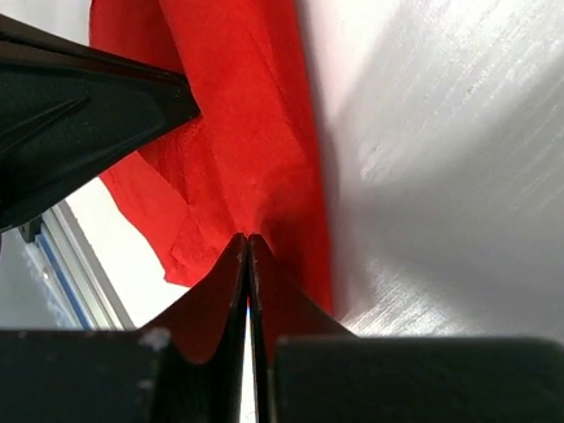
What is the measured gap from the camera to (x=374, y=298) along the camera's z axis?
0.469 ft

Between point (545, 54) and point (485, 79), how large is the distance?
1.2 centimetres

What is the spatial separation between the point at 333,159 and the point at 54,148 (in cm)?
9.2

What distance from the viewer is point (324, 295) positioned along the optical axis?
14.6 cm

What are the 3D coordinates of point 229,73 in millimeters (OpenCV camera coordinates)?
(-15, -39, 141)

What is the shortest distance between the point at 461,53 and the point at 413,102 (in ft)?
0.05

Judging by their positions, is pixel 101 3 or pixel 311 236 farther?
pixel 101 3

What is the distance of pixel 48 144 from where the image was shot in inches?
6.35

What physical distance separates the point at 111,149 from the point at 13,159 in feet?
0.10

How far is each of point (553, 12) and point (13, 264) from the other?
520 mm

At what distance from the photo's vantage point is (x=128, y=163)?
0.681 feet

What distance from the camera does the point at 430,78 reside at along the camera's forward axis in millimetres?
110

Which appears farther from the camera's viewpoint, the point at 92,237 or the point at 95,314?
the point at 95,314

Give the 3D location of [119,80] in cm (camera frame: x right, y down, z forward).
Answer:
(-5.1, -4.1, 15.4)

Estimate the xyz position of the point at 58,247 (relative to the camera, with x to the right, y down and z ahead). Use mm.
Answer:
(-163, 26, 362)

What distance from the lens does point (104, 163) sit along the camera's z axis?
0.548ft

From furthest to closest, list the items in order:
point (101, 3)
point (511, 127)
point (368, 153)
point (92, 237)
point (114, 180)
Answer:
point (92, 237), point (114, 180), point (101, 3), point (368, 153), point (511, 127)

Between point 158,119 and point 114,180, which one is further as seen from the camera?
point 114,180

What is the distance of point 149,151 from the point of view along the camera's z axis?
0.588 ft

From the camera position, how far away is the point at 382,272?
0.452ft

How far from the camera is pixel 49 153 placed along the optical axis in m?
0.16

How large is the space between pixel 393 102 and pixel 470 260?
40 millimetres

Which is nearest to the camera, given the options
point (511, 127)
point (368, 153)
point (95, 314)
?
point (511, 127)
